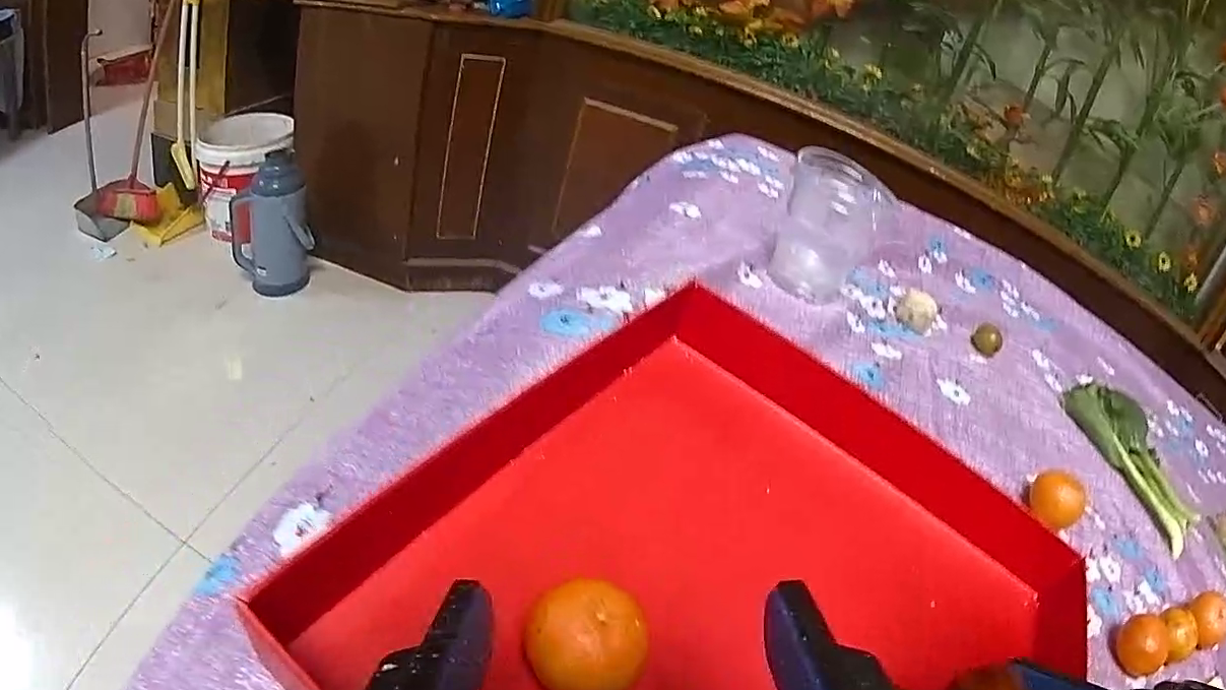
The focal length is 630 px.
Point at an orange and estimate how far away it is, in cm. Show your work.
Location: (583, 633)
Endpoints: (523, 640), (647, 640)
Size in pixels = 647 − 523 = 124 px
True size ≈ 3.2 cm
Depth = focal length × true size ÷ size in pixels = 630 × 3.2 ÷ 124 = 16.3 cm
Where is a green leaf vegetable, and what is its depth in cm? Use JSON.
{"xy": [1114, 422], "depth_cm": 38.9}
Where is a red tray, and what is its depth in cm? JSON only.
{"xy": [696, 463], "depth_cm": 25.0}
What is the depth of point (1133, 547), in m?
0.31
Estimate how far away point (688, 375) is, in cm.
28.2
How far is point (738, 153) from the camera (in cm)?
57.5
